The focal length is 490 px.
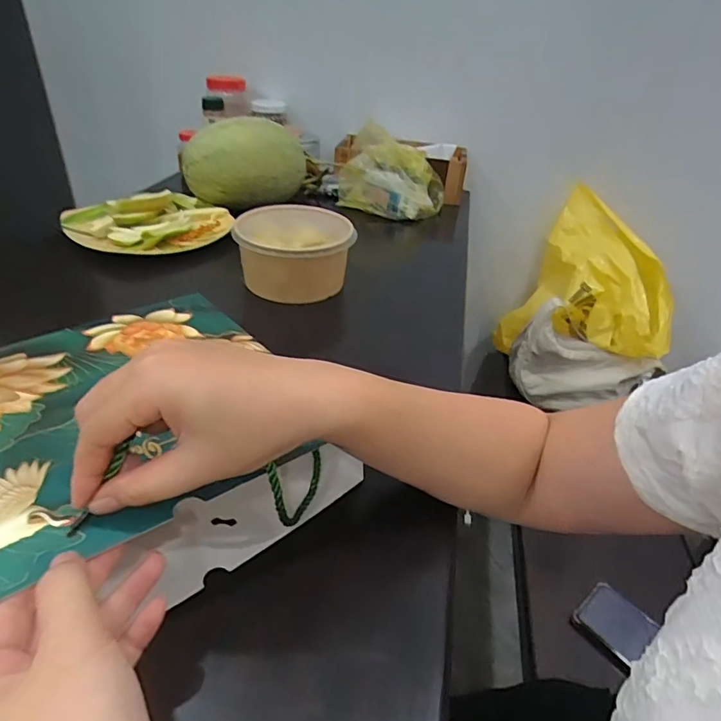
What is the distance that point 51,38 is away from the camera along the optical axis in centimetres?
101.7

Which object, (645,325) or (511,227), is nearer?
(645,325)

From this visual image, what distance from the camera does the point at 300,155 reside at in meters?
0.81

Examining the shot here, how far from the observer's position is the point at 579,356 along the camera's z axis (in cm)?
91.8

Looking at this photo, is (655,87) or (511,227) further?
(511,227)

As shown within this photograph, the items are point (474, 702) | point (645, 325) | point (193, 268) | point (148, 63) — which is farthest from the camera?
point (148, 63)

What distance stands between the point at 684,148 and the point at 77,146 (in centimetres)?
141.7

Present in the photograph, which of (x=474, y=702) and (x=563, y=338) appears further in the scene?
(x=563, y=338)

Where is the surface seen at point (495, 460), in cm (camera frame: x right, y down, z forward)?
(9.3, 6.9, 33.7)

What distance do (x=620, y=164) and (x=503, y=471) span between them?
1.11 meters

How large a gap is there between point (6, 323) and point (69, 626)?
3.358ft

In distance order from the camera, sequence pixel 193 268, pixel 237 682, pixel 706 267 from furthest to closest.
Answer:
pixel 706 267 > pixel 193 268 > pixel 237 682

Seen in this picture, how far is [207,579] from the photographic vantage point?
305mm

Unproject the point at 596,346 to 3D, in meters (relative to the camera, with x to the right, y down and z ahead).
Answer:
(0.457, -0.028, 0.951)

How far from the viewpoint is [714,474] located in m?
0.24

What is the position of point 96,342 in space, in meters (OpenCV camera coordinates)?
(-0.208, -0.014, 0.386)

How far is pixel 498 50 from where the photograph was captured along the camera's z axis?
2.400 ft

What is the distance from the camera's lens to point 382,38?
2.436ft

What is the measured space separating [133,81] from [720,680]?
1298 mm

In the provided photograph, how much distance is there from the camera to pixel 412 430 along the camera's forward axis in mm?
298

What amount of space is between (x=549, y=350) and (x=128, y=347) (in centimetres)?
72.7

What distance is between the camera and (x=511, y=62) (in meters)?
0.78

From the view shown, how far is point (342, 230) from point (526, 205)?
751mm
